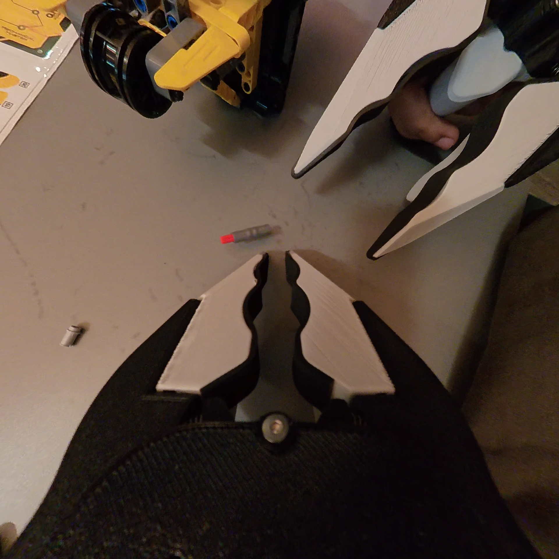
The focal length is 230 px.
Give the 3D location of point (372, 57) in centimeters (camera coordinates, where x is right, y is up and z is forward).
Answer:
(4.0, 9.5, 10.0)

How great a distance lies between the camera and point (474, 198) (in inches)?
4.30

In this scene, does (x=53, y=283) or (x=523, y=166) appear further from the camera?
(x=53, y=283)

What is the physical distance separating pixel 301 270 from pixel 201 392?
2.76 inches

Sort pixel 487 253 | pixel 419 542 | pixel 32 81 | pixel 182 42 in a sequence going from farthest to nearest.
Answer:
pixel 487 253, pixel 32 81, pixel 182 42, pixel 419 542

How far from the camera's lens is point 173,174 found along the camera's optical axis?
0.156m

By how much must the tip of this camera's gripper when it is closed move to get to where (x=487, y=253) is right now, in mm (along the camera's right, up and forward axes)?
(175, 7, 45)

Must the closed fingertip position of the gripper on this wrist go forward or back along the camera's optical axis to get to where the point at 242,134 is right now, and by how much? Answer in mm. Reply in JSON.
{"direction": "forward", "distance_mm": 22}

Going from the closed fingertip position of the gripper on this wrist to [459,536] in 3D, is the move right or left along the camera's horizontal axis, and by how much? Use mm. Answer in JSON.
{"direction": "right", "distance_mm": 30}

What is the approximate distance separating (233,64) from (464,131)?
8.38 inches

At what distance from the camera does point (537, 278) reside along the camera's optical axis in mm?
158

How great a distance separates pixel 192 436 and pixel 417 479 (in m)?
0.046

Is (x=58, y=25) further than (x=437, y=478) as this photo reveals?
Yes

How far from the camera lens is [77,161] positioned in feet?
0.474

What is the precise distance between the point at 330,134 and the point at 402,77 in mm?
36

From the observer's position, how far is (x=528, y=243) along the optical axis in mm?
181

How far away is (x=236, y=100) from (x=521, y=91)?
0.507 ft

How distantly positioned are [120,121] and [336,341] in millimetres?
194

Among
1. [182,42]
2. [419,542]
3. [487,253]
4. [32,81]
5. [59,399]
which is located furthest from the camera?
[487,253]

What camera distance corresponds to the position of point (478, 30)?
9.5 cm

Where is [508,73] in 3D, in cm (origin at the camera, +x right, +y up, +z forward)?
(11.1, 9.9, 11.3)

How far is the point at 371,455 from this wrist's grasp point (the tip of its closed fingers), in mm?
118

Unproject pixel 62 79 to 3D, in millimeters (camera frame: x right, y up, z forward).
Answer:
(-143, 132, 154)

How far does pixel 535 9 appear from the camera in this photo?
0.096 metres

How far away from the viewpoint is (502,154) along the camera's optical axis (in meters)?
0.104

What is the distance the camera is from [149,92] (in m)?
0.101

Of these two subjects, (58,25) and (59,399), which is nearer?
(59,399)
